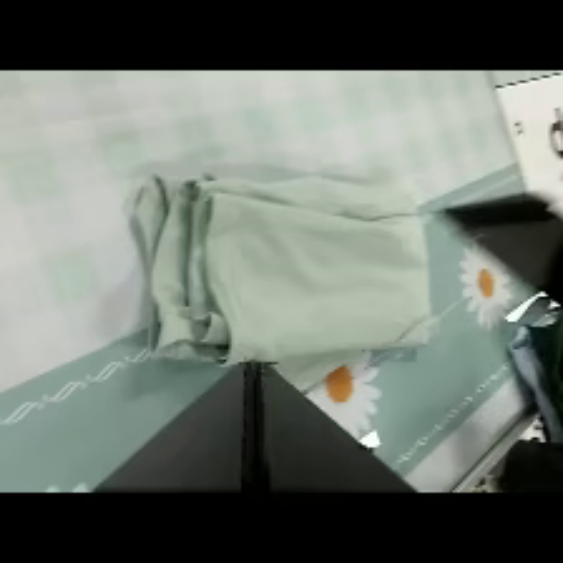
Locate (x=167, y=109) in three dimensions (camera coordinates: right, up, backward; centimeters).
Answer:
(-8.1, 15.6, -51.7)

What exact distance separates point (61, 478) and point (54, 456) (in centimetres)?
1.7

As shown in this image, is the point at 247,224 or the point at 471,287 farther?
the point at 471,287

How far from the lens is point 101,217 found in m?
0.466

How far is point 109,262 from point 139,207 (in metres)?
0.054

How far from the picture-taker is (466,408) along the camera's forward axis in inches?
28.58

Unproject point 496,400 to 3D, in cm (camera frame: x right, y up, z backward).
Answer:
(29.9, -14.0, -76.9)

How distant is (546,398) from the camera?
0.808 m

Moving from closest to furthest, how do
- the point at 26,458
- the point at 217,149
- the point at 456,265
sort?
the point at 26,458
the point at 217,149
the point at 456,265

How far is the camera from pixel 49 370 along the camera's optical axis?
425 millimetres

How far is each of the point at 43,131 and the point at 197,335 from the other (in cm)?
19.7

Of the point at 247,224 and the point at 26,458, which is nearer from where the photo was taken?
the point at 26,458

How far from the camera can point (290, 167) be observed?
1.970 ft

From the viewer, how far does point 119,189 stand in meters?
0.478

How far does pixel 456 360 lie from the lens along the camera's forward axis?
2.392 feet

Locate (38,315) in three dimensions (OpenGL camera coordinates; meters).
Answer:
(-0.157, -0.017, -0.426)

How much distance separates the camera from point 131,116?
49.4 cm

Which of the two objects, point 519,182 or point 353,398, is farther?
point 519,182

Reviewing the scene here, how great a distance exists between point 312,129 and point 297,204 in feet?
0.299

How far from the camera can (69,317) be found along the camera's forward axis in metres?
0.439

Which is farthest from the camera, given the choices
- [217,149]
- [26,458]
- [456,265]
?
[456,265]

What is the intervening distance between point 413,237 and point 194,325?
1.022 ft

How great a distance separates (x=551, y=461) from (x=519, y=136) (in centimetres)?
48.4
